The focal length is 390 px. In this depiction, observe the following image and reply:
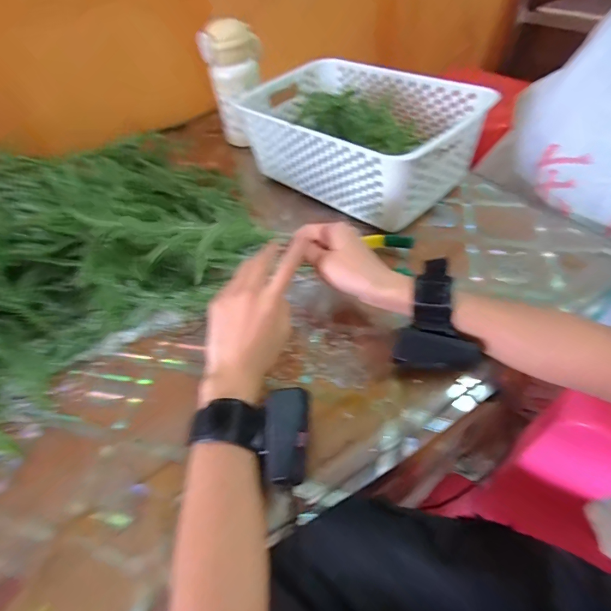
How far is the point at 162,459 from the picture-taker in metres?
0.341

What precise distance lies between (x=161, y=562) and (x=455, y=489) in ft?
1.224

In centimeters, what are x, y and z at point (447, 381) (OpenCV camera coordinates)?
(13.1, 7.0, 36.1)

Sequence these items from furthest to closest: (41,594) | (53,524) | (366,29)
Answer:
1. (366,29)
2. (53,524)
3. (41,594)

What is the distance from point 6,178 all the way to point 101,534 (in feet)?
1.639

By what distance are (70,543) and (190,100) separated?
3.977 ft

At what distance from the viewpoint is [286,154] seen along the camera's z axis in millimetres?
546

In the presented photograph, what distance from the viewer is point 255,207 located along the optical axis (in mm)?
580

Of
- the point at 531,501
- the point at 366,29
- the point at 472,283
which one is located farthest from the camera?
the point at 366,29

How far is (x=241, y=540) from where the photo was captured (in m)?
0.251

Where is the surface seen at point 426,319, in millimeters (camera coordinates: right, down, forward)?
(111, 13, 356)

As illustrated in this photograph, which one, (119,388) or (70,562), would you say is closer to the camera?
(70,562)

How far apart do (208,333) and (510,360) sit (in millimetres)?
275

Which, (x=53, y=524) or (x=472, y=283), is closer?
(x=53, y=524)

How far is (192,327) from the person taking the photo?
0.434m

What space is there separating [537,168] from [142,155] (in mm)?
613

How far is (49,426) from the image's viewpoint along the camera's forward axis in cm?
36.9

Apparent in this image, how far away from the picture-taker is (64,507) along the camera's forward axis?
0.323 meters

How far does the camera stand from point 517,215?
1.653 feet

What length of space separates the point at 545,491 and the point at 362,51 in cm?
98.0

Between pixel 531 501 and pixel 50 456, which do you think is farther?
pixel 531 501

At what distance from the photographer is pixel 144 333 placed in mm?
437

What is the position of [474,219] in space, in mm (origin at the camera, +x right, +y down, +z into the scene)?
(220, -111, 504)
